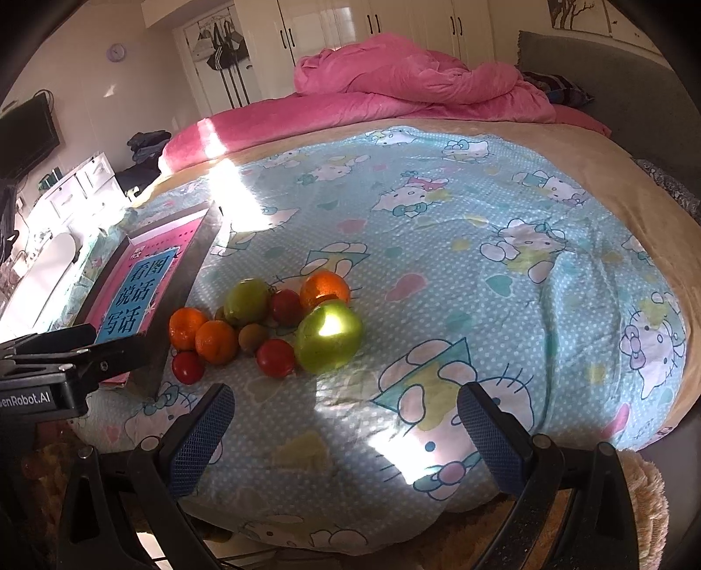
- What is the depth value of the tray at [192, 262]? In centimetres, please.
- 29.1 cm
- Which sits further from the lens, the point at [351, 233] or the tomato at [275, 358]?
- the point at [351, 233]
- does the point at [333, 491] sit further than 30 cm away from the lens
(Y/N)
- N
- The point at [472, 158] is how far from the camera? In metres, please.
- 0.392 m
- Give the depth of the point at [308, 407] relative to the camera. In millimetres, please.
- 171 mm
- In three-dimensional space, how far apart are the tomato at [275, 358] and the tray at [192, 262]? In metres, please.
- 0.197 m
